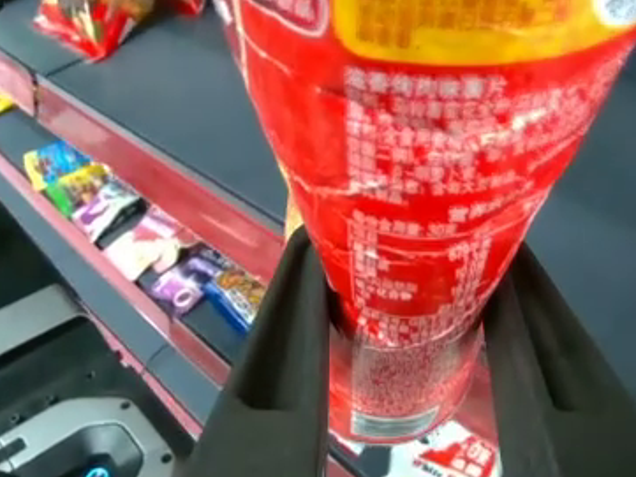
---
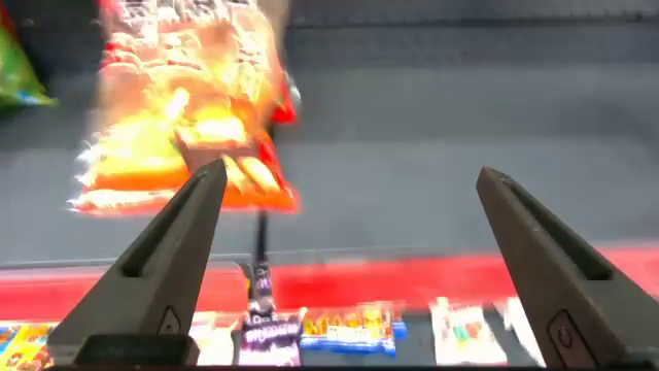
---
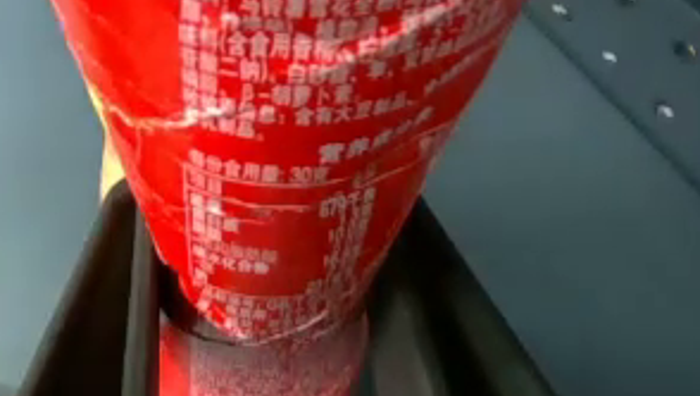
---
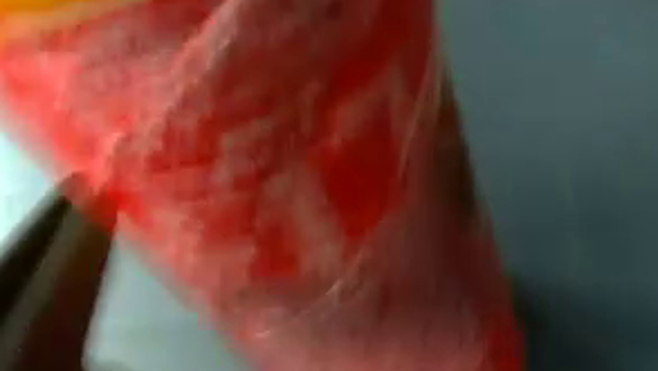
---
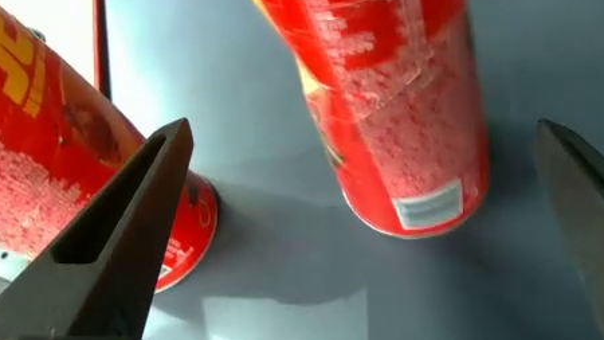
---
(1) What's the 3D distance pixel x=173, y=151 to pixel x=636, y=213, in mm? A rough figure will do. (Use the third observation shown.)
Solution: About 201 mm.
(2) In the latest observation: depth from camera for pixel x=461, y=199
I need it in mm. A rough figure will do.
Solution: That's 159 mm.
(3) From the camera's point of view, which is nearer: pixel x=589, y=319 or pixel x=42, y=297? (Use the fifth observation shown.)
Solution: Pixel x=42, y=297, by the look of it.
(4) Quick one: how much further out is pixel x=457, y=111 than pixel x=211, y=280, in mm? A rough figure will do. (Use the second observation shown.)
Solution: Pixel x=457, y=111 sits 138 mm further back.
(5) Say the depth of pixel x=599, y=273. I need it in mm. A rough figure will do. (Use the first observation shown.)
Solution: About 328 mm from the camera.
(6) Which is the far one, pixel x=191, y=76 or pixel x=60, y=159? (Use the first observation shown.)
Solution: Pixel x=60, y=159 lies farther out.
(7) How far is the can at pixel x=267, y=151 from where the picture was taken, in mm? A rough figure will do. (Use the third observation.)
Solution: 73 mm, roughly.
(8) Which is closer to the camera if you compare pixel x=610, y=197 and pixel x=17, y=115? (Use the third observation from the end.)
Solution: Looks like pixel x=610, y=197.
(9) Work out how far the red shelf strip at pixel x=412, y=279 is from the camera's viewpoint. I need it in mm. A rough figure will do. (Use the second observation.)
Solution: Looks like 250 mm.
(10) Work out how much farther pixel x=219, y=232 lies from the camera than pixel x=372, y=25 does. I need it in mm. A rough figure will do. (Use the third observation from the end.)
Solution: 23 mm, approximately.
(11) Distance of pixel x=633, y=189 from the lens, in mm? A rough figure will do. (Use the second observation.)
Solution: It's 312 mm away.
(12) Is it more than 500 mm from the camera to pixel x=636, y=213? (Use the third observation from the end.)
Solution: no
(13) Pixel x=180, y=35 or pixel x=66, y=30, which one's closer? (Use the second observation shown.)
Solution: Pixel x=180, y=35 is closest.
